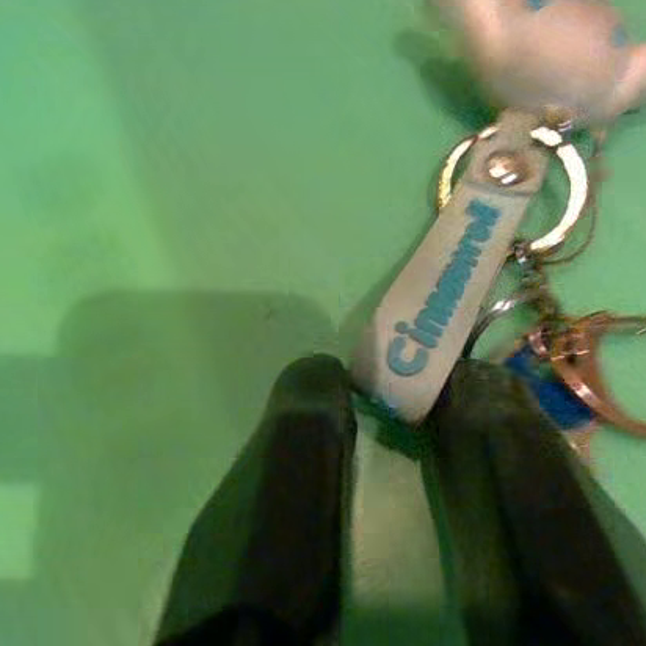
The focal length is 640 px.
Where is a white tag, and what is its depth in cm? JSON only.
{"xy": [413, 341], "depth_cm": 10.0}
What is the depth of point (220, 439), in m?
0.102
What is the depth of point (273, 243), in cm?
11.8
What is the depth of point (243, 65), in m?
0.139
